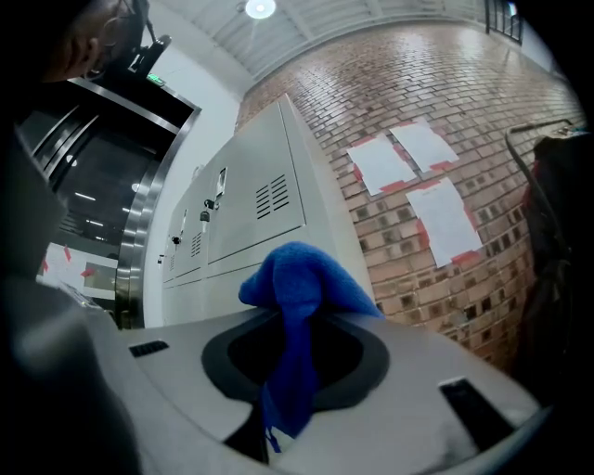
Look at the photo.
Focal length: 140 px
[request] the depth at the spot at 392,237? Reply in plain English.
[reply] 0.465 m, roughly.
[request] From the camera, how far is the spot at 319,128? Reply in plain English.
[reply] 0.769 m or so.
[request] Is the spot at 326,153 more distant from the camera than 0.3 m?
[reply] yes
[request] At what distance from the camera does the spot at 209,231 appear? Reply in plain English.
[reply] Roughly 0.315 m from the viewpoint.
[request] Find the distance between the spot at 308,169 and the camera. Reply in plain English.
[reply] The spot at 308,169 sits about 0.194 m away.
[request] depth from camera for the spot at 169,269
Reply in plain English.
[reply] It's roughly 0.485 m from the lens.
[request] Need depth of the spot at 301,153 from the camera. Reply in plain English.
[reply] That's 0.211 m.
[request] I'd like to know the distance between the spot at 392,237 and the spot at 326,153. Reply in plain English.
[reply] Just about 0.553 m.
